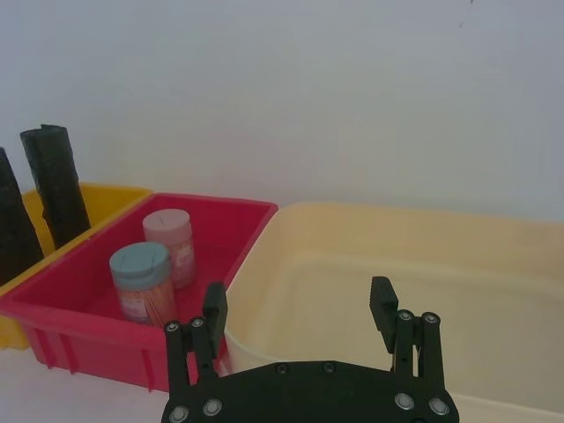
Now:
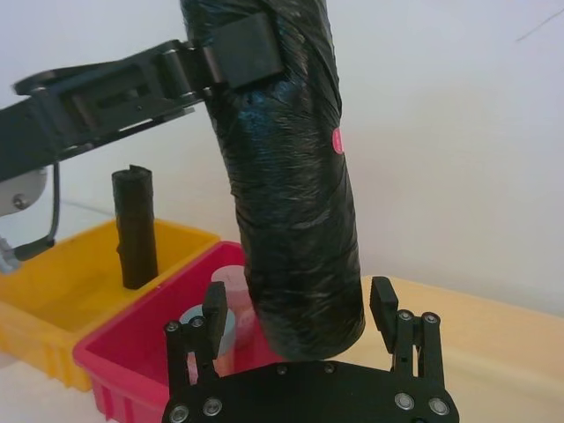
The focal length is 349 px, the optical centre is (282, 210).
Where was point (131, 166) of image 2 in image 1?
[43, 126]
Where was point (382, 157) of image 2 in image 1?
[302, 91]
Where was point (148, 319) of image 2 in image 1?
[82, 270]
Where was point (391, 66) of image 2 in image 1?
out of view
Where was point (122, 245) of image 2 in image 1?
[46, 210]
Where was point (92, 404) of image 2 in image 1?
[32, 357]
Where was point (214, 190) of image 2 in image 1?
[142, 148]
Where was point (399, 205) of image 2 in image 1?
[324, 138]
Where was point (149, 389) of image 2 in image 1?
[85, 321]
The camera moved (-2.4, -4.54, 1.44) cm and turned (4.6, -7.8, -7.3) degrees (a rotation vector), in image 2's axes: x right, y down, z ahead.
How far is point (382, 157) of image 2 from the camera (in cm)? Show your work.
In image 1: (302, 91)
Lens distortion: small
Corrected for the turn = (302, 91) rotated by (-4.6, 7.8, 7.3) degrees = (362, 126)
Disparity in y = 126 − 157 = -31 px
Pixels from centre = 126 − 210 = -84 px
Depth = (focal length × move down − pixels from centre × move ahead) ÷ disparity = (349 × (-4.54) − (-84) × 1.44) ÷ (-31) = (-1584.46 − (-120.96)) ÷ (-31) = -1463.5 ÷ (-31) = 47.2 cm
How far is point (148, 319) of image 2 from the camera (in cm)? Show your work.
In image 1: (82, 270)
Lens distortion: small
Corrected for the turn = (82, 270) rotated by (-4.6, 7.8, 7.3) degrees = (131, 272)
Disparity in y = 272 − 319 = -47 px
Pixels from centre = 272 − 210 = 62 px
Depth = (focal length × move down − pixels from centre × move ahead) ÷ disparity = (349 × (-4.54) − 62 × 1.44) ÷ (-47) = (-1584.46 − 89.28) ÷ (-47) = -1673.74 ÷ (-47) = 35.6 cm
